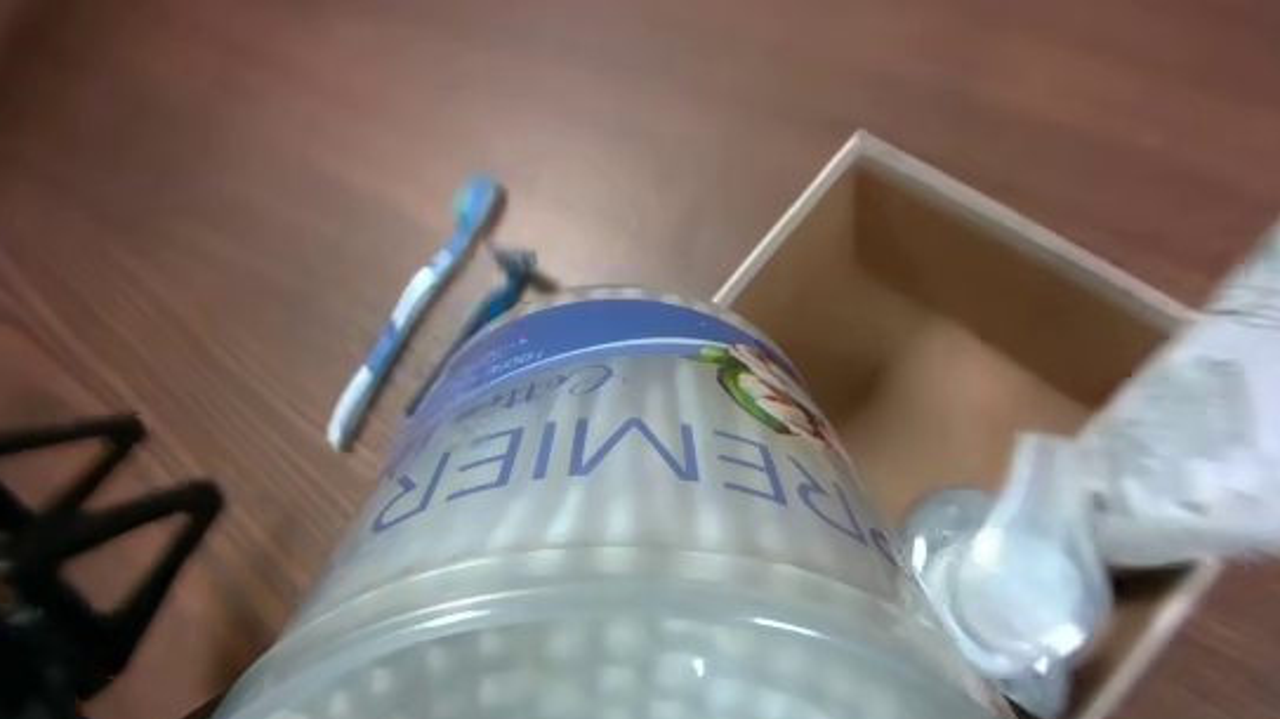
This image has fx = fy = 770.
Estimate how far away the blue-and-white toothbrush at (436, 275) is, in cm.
46.1
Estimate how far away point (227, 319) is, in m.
0.497
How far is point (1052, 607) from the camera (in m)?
0.196
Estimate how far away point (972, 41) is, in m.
0.416
